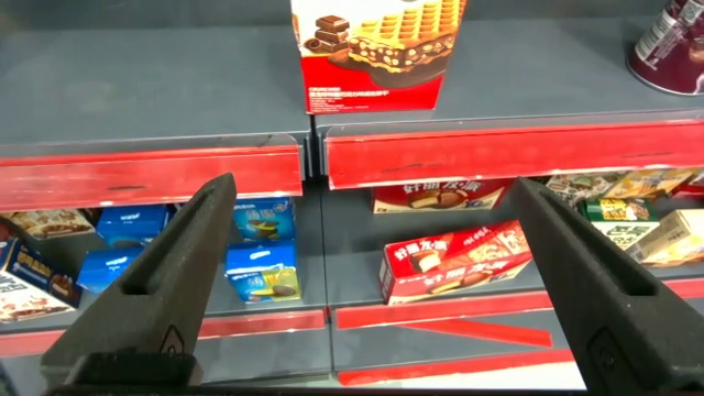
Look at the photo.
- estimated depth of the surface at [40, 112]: 272 mm
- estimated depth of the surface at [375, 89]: 243 mm
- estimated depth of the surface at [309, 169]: 268 mm
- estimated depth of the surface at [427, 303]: 585 mm
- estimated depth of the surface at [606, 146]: 270 mm
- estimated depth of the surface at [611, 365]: 77 mm
